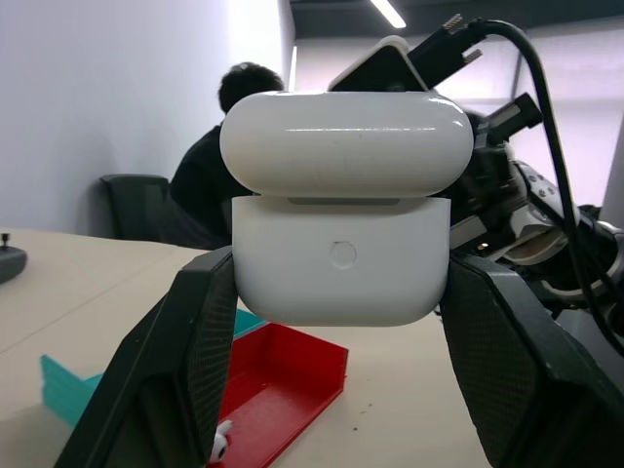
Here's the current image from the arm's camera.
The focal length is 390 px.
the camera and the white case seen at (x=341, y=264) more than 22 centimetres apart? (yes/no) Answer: No
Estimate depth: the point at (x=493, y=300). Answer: Maybe 2.7 inches.
